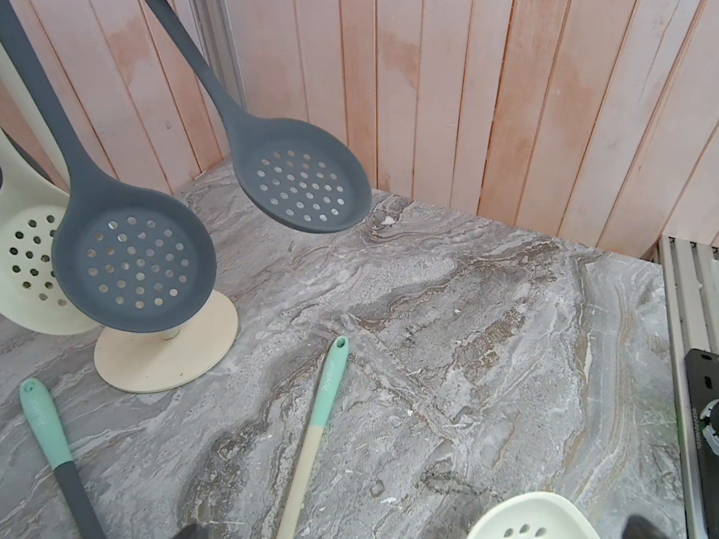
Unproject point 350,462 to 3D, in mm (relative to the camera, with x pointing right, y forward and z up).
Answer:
(-6, 351, -159)

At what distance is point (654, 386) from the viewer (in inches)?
14.98

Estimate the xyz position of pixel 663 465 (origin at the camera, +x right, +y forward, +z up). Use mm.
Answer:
(275, 322, -166)

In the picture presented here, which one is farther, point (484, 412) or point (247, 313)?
point (247, 313)

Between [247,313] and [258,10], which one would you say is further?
[258,10]

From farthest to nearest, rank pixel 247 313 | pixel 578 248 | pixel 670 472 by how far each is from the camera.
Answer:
pixel 578 248 → pixel 247 313 → pixel 670 472

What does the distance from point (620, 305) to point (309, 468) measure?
1.316 feet

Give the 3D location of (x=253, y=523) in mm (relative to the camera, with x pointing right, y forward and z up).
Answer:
(-81, 322, -188)

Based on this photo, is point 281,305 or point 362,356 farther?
point 281,305

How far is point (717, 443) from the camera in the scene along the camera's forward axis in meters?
0.314

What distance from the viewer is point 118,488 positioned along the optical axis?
0.353 m

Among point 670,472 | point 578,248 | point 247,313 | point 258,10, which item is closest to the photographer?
point 670,472

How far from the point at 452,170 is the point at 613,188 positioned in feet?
0.797

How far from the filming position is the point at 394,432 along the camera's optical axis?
36.7 centimetres

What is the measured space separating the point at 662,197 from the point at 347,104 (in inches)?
19.34

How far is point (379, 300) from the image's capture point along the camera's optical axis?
492 mm

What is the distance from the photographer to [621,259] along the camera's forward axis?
52.5cm

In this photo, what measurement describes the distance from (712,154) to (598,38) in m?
0.205

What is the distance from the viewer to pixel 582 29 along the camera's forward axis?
1.598ft

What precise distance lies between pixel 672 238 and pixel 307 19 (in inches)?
24.22

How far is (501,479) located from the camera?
32.8 centimetres

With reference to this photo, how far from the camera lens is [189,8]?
2.177 feet

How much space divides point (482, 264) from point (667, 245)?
0.285m
